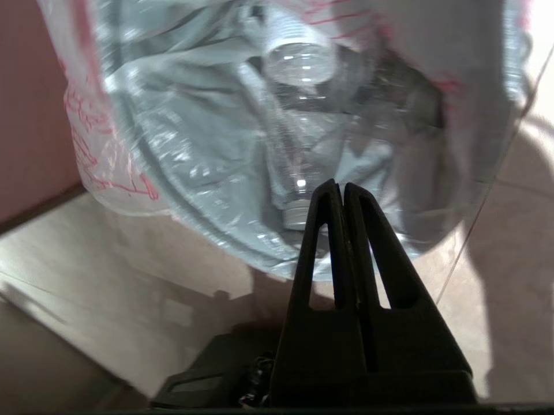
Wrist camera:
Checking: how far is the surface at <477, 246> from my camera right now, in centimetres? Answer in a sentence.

From the lens, the surface at <477, 246> is about 48.6 centimetres away.

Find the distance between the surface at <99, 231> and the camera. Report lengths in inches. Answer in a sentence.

The range from the camera to the surface at <99, 231> is 32.3 inches.

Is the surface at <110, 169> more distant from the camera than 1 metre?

No.

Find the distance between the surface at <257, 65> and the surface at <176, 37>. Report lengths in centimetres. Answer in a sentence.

The surface at <257, 65> and the surface at <176, 37> are 5.4 centimetres apart.

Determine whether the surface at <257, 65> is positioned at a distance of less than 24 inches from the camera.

Yes.

